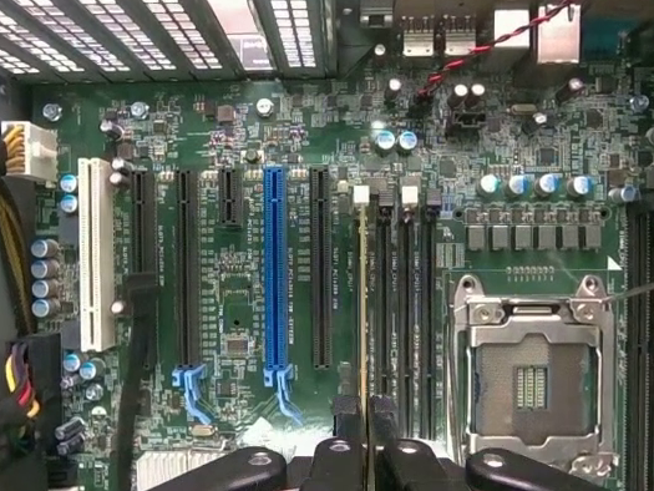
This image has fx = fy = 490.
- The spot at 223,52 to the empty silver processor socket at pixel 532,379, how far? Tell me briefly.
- roughly 0.197 metres
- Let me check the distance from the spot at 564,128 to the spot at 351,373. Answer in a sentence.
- That's roughly 0.149 metres.
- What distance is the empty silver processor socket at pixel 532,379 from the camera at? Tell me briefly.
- 0.222 metres, roughly.
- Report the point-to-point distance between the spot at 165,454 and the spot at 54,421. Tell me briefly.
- Approximately 0.054 metres.
